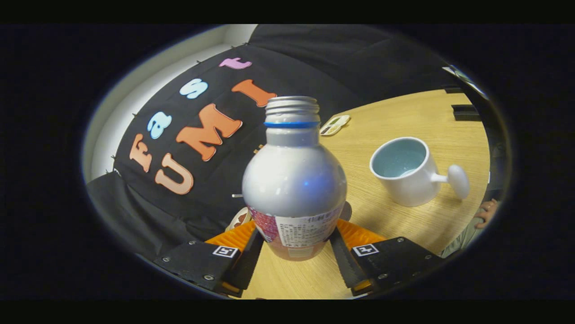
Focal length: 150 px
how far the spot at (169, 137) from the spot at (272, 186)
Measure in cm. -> About 88.2 cm
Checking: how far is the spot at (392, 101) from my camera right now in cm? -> About 29.8 cm
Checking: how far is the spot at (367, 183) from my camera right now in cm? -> About 23.6 cm
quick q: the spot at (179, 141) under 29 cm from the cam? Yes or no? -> No
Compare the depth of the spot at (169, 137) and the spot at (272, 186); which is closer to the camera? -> The spot at (272, 186)
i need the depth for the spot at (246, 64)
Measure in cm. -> About 59.5 cm
